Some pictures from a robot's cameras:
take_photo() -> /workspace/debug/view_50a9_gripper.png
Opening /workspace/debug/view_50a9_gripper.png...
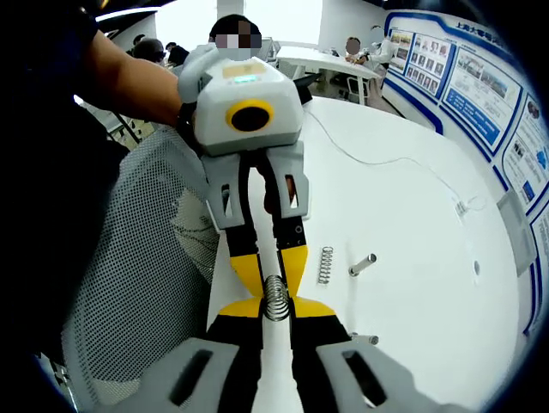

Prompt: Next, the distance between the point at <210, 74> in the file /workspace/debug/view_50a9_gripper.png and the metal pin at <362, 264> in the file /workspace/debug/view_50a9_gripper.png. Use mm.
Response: 243mm

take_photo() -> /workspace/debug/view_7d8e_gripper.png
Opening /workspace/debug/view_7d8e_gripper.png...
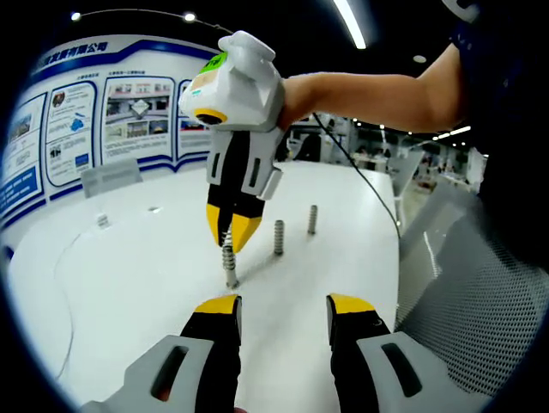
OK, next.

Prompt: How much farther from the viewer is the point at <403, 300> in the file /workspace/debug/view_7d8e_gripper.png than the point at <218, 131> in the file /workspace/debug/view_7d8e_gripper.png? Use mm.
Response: 36mm

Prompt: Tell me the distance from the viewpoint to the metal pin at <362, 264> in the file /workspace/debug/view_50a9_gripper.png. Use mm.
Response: 204mm

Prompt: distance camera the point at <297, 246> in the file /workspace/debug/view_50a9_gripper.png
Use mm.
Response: 134mm

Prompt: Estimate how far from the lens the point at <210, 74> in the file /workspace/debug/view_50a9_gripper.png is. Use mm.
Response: 82mm

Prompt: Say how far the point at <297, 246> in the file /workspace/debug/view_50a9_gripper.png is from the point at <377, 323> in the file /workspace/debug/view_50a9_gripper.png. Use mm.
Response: 192mm

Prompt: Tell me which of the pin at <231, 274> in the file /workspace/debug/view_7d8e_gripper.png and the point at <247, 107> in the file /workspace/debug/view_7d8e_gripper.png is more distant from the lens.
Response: the pin at <231, 274> in the file /workspace/debug/view_7d8e_gripper.png

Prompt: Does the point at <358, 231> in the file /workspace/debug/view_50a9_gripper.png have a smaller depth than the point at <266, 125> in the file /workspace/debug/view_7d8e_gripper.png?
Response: no

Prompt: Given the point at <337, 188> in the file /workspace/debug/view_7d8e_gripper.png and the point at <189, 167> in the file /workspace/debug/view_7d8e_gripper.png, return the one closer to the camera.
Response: the point at <337, 188> in the file /workspace/debug/view_7d8e_gripper.png

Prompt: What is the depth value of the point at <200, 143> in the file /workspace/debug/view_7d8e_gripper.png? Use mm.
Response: 2308mm

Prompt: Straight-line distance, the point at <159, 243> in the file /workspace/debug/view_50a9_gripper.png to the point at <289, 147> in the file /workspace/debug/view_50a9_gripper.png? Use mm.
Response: 188mm

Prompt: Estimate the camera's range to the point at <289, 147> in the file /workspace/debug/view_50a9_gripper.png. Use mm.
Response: 141mm

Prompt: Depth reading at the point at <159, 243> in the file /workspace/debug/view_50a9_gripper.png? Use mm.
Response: 190mm

